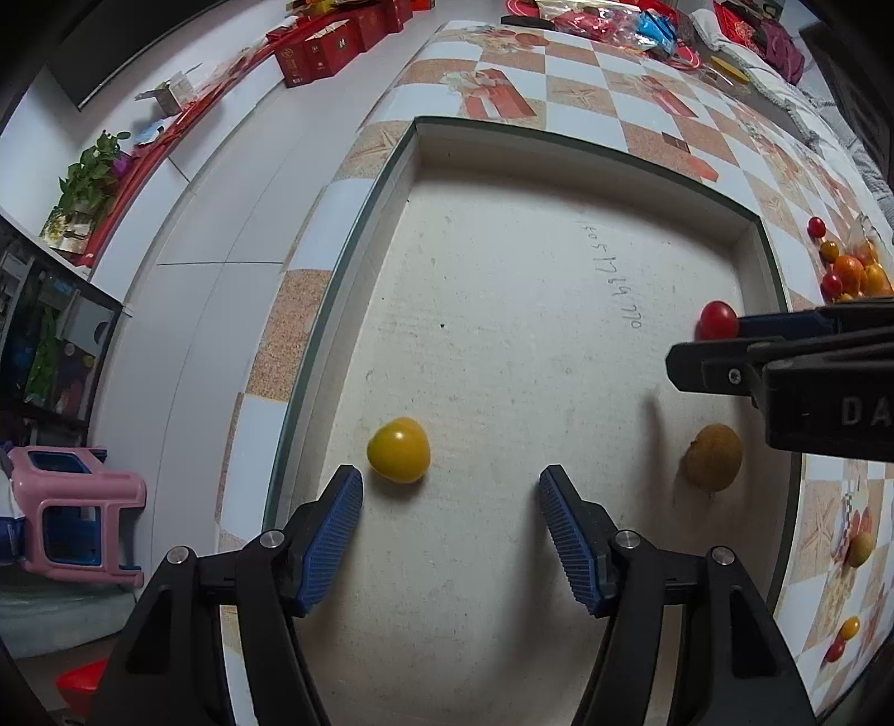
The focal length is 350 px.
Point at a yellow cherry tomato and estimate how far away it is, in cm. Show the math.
Pixel: (398, 452)
Edges: (384, 425), (416, 480)
Size in pixels = sqrt((416 - 384)^2 + (480 - 425)^2) = 64 px
True size ≈ 2.2 cm
Depth = focal length * true size / size in pixels = 350 * 2.2 / 64 = 12.0 cm
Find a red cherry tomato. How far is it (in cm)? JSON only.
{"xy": [718, 321], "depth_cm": 12.6}
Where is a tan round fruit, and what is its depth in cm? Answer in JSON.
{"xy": [712, 459], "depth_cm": 10.4}
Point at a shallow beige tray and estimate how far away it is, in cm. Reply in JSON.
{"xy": [517, 283], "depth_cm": 14.8}
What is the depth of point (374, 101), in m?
1.072
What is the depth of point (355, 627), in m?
0.113
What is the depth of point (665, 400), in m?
0.132
